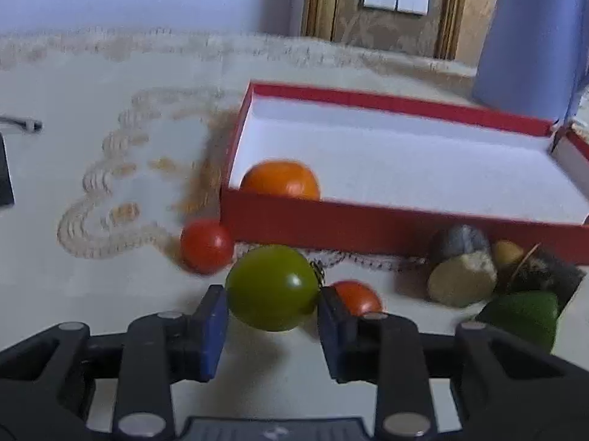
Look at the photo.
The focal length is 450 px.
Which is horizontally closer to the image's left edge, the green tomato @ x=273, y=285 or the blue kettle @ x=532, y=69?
The green tomato.
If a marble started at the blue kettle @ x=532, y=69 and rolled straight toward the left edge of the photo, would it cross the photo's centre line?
Yes.
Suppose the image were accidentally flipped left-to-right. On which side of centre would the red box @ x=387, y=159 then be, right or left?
Left.
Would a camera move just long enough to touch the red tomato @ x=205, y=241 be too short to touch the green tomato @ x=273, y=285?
No.
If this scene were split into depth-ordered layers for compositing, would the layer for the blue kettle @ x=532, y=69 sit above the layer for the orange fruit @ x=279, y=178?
No.
